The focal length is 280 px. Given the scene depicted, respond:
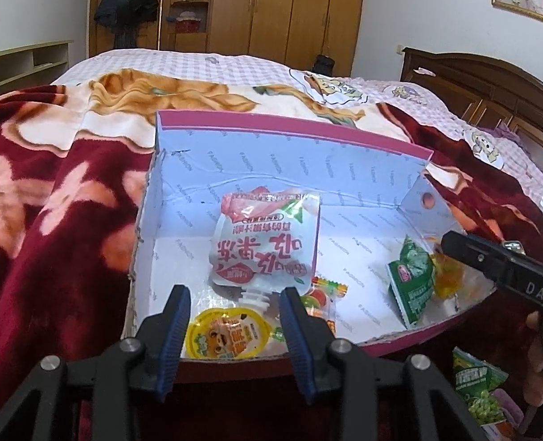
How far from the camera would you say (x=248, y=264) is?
0.557 ft

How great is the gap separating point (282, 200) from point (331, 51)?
120.11 inches

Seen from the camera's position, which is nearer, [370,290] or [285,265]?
[285,265]

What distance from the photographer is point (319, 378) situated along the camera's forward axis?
0.068 metres

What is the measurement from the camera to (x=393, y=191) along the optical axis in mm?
291

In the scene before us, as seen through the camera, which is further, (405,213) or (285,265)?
(405,213)

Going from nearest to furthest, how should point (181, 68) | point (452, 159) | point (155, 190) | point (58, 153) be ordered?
point (155, 190), point (58, 153), point (452, 159), point (181, 68)

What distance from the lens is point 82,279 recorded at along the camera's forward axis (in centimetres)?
14.4

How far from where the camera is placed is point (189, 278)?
184mm

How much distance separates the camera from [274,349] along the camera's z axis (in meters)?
0.145

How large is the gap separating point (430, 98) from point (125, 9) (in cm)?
287.7

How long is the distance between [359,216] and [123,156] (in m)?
0.264

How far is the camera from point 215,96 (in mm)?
557

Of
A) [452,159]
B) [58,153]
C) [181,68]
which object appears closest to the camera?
[58,153]

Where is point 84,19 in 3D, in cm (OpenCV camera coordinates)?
(-196.5, -230.3, 188.4)

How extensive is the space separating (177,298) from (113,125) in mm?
319

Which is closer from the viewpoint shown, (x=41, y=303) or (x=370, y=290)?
(x=41, y=303)

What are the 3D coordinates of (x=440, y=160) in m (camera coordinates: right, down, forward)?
(0.416, -0.144, 0.563)

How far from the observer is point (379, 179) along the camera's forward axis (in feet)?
0.901

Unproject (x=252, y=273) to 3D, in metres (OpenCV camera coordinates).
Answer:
(-0.011, 0.033, 0.170)

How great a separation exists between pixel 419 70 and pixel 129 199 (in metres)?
2.266

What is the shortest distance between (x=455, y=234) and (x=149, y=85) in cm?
62.6

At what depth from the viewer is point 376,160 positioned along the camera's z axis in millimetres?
254
